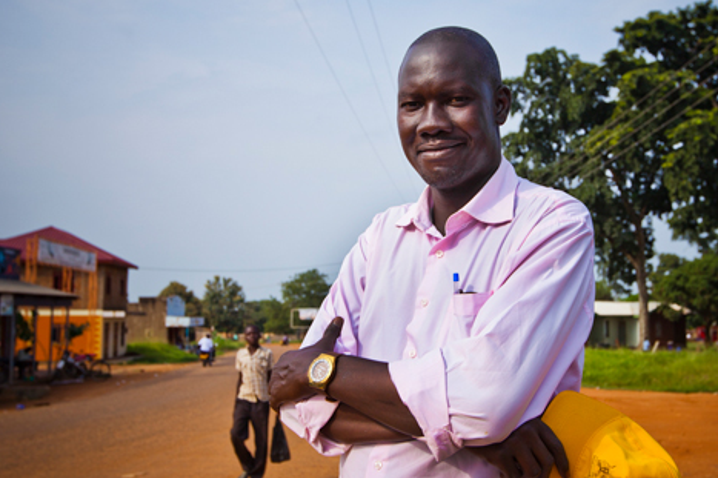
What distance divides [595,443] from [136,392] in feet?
67.8

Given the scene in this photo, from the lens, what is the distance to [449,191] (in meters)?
1.73

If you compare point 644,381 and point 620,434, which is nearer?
point 620,434

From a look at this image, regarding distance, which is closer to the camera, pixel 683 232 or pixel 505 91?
pixel 505 91

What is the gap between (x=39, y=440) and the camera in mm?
11855

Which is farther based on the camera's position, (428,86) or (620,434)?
(428,86)

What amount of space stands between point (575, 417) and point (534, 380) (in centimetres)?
12

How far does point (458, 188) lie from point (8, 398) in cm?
1990

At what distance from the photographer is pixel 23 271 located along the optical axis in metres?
34.7

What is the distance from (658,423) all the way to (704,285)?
3484 centimetres

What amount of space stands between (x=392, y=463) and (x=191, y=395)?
1831 centimetres

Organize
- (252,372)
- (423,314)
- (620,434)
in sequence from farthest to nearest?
1. (252,372)
2. (423,314)
3. (620,434)

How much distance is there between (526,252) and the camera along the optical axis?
1.47 m

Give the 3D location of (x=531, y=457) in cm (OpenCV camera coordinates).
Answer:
(35, 44, 129)

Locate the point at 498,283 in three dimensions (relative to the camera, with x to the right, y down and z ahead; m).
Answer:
(0.33, 0.11, 1.52)

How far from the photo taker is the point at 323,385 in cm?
155

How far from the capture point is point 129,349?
41504 millimetres

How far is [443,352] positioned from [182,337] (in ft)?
196

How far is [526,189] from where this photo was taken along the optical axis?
1653mm

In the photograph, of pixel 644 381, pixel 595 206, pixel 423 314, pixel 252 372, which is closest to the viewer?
pixel 423 314

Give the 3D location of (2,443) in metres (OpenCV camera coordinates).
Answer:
(-5.95, 3.44, 11.59)

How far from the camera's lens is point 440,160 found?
1678 millimetres

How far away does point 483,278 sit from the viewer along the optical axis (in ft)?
5.08
